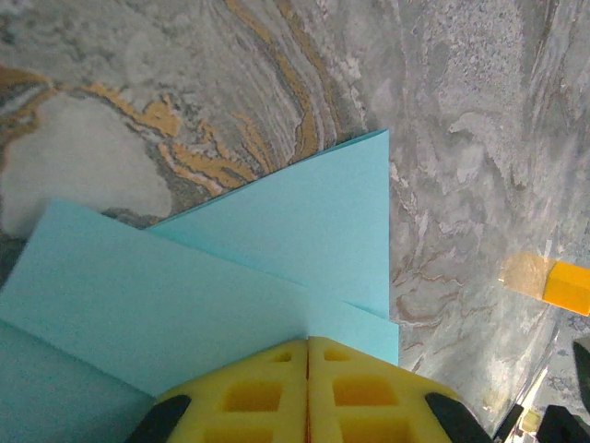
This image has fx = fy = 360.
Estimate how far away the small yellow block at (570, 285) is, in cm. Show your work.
Actual span: about 4.3 cm
Endpoints: (565, 307), (576, 266)
Span in pixels = sqrt((576 - 565)^2 + (307 - 266)^2) = 42 px
Distance from the camera = focal length * actual span / span in pixels = 360 * 4.3 / 42 = 36.9 cm
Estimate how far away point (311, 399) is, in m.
0.063
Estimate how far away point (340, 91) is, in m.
0.079
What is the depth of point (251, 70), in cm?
6.2
